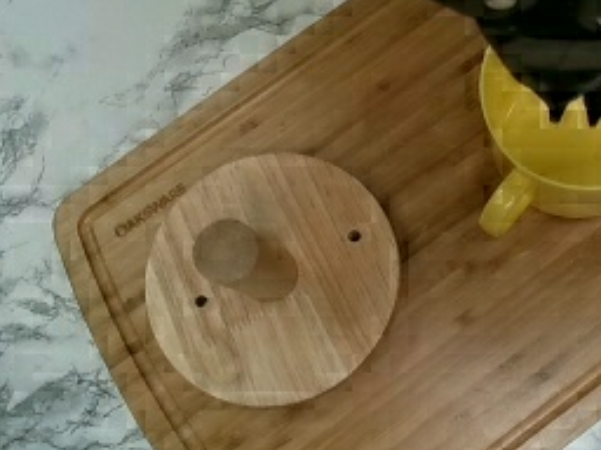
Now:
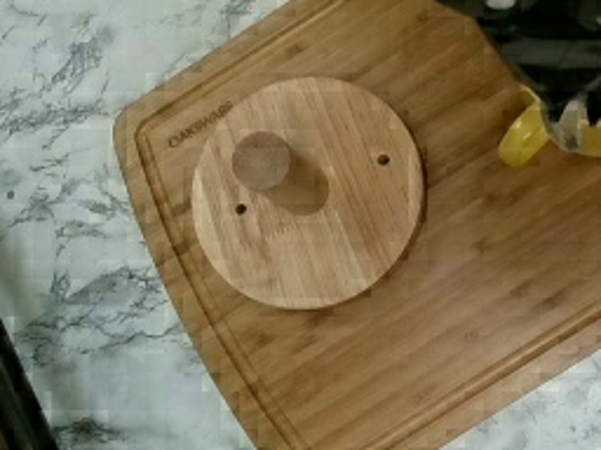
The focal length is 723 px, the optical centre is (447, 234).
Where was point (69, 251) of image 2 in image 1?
[8, 359]
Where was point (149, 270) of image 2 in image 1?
[100, 373]
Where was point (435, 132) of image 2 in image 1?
[406, 202]
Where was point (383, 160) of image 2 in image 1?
[354, 237]
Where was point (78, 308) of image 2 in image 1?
[22, 421]
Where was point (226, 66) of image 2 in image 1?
[175, 146]
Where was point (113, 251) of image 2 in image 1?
[59, 355]
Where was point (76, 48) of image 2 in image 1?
[6, 135]
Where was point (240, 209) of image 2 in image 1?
[200, 301]
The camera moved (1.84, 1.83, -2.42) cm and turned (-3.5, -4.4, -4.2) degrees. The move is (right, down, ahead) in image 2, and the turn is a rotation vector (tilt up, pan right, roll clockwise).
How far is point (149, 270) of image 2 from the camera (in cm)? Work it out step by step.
Match in image 1: (100, 373)
Lens distortion: small
With the camera's turn undone = (100, 373) rotated by (3.5, 4.4, 4.2) degrees = (161, 301)
Disparity in y = 301 - 270 = 31 px
Pixels from centre = 301 - 234 = 67 px
Depth = (focal length · move down - pixels from centre · move ahead) / disparity = (723 · 1.83 - 67 · (-2.42)) / 31 = (1323.09 - (-162.14)) / 31 = 1485.23 / 31 = 47.9 cm
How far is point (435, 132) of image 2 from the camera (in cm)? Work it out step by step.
Match in image 1: (406, 202)
Lens distortion: small
With the camera's turn undone = (406, 202) rotated by (3.5, 4.4, 4.2) degrees = (466, 157)
Disparity in x = 466 - 435 = 31 px
Pixels from centre = 466 - 447 = 19 px
Depth = (focal length · move right - pixels from centre · move ahead) / disparity = (723 · 1.84 - 19 · (-2.42)) / 31 = (1330.32 - (-45.98)) / 31 = 1376.3 / 31 = 44.4 cm
